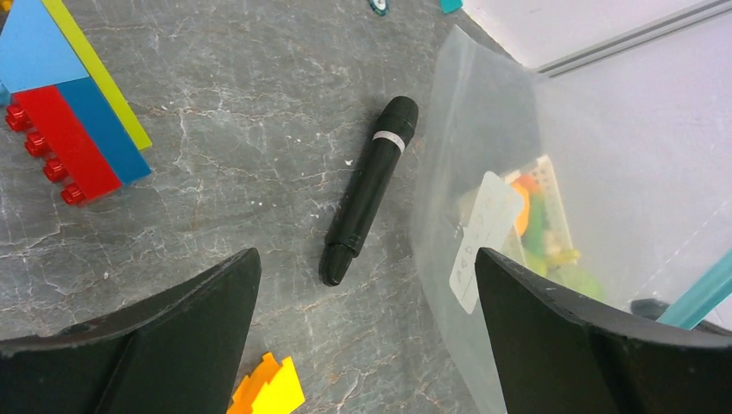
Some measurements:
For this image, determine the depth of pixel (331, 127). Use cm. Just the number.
39.4
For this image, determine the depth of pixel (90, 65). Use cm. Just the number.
21.8
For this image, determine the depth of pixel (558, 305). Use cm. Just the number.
8.7
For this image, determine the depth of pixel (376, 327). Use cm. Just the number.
39.5
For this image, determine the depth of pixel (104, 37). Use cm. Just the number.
25.3
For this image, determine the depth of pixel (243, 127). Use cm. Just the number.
32.0
